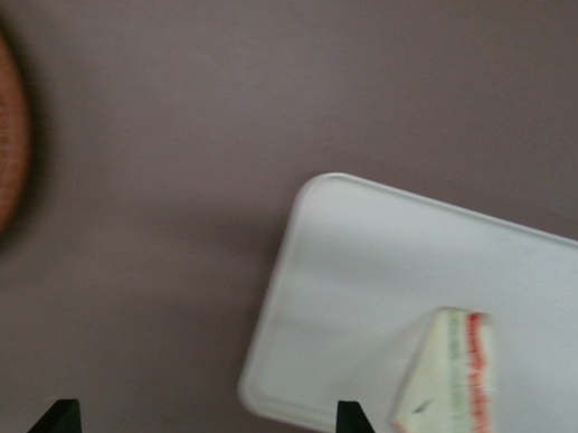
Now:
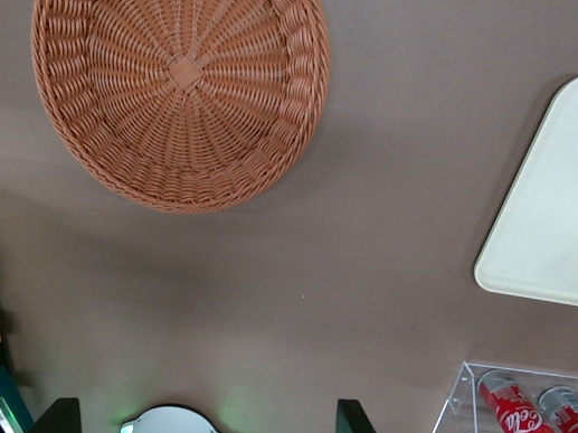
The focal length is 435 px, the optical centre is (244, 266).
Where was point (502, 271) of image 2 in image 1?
[278, 390]
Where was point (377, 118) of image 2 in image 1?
[113, 195]
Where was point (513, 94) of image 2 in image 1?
[260, 186]
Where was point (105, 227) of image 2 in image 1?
out of view
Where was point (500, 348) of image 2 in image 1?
out of view
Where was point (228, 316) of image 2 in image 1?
out of view
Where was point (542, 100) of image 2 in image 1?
[292, 196]
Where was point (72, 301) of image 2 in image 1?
out of view
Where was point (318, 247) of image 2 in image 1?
[60, 339]
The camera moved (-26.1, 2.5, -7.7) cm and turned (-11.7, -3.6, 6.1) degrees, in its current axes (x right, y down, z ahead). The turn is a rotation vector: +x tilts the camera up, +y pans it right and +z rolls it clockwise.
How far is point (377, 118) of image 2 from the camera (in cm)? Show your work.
Match in image 1: (113, 195)
Lens distortion: small
Without the rotation = (113, 195) rotated by (11.7, 3.6, -6.1) degrees = (124, 115)
Parallax in x = 124 - 377 = -253 px
Pixels from centre = 124 - 244 = -120 px
Depth = (focal length * move right - pixels from centre * move ahead) / parallax = (435 * (-26.1) - (-120) * (-7.7)) / (-253) = (-11353.5 - 924) / (-253) = -12277.5 / (-253) = 48.5 cm
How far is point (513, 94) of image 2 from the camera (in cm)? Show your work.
Match in image 1: (260, 186)
Lens distortion: small
Without the rotation = (260, 186) rotated by (11.7, 3.6, -6.1) degrees = (275, 86)
Parallax in x = 275 - 513 = -238 px
Pixels from centre = 275 - 244 = 31 px
Depth = (focal length * move right - pixels from centre * move ahead) / parallax = (435 * (-26.1) - 31 * (-7.7)) / (-238) = (-11353.5 - (-238.7)) / (-238) = -11114.8 / (-238) = 46.7 cm
